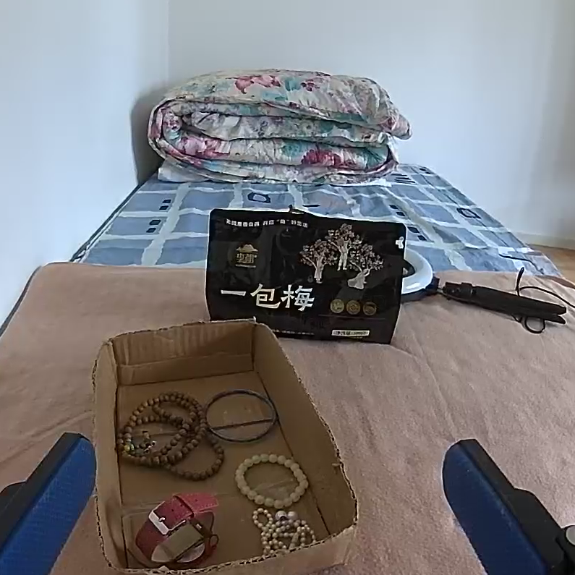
Taking its longest dimension, the black snack pouch measures about 236 mm.
The scene depth at the folded floral quilt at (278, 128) is 1165 mm.
Measured across, the black snack pouch comes to 149 mm.
The distance from the red watch at (176, 522) to the cardboard tray at (155, 573) is 41 mm.
